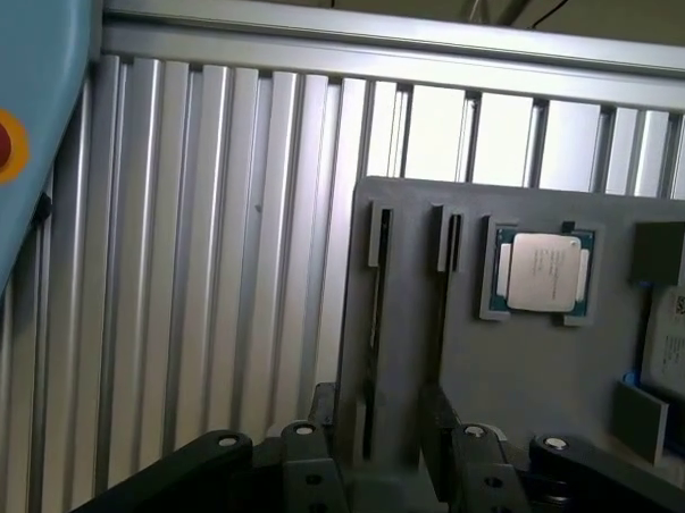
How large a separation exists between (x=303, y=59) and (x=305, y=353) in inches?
6.71

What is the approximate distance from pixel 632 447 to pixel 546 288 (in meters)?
0.100

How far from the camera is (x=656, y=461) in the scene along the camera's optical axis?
0.727 feet

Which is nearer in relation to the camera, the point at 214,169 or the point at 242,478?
the point at 242,478

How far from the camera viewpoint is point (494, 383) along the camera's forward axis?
25.7cm

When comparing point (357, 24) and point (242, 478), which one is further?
point (357, 24)

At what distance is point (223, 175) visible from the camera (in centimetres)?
26.2

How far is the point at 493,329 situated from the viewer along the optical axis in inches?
10.06

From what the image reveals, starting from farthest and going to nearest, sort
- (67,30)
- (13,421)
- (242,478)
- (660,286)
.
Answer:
(13,421), (660,286), (67,30), (242,478)

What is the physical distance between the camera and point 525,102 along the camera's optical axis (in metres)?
0.258

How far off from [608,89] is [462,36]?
90 millimetres

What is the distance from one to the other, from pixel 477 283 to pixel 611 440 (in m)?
0.125

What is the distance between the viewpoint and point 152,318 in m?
0.264

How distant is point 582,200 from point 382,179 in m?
0.115

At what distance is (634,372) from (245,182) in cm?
25.3

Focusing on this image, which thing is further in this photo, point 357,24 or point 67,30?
point 357,24

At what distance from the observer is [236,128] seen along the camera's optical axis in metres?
0.260

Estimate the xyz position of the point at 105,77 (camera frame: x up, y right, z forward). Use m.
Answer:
(0.103, -0.137, 0.258)

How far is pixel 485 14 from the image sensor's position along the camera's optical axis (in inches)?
39.99

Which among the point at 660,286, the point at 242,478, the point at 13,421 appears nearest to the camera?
the point at 242,478

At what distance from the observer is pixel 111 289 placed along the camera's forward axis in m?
0.265

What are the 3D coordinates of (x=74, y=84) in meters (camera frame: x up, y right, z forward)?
(0.085, -0.132, 0.220)

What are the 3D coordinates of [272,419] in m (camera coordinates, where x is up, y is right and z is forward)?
(-0.098, -0.042, 0.266)
